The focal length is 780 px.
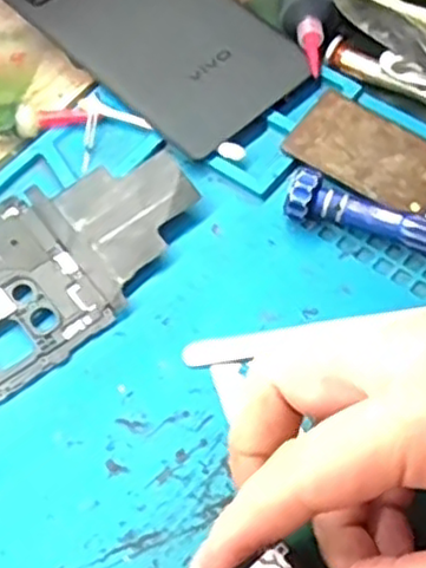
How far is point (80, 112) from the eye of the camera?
0.32m

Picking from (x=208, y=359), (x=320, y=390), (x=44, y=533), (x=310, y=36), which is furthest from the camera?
(x=310, y=36)

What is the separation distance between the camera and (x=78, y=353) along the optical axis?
26.9 centimetres

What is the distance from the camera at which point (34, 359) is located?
26.5cm

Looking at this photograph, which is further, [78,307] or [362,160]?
[362,160]

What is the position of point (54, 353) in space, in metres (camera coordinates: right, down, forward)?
(-0.055, 0.024, 0.267)

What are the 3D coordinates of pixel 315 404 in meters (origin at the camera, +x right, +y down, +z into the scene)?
(0.027, 0.032, 0.206)

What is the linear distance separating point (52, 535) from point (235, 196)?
142 millimetres

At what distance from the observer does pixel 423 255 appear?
283mm

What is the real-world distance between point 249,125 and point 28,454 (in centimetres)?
15.6

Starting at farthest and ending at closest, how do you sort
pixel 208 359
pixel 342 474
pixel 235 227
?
pixel 235 227
pixel 208 359
pixel 342 474

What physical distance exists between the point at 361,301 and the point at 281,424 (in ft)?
0.26

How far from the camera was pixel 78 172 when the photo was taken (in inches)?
12.08

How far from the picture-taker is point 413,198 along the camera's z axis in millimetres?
294

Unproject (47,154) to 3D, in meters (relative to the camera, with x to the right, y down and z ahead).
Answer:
(-0.066, -0.051, 0.312)

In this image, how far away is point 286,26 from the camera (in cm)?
34.0

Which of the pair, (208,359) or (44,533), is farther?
(208,359)

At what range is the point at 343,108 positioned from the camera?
1.031ft

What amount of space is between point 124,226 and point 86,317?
0.04 metres

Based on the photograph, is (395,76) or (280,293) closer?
(280,293)

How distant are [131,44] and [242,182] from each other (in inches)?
3.25

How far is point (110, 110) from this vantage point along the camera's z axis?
0.32 m

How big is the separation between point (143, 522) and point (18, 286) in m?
0.10
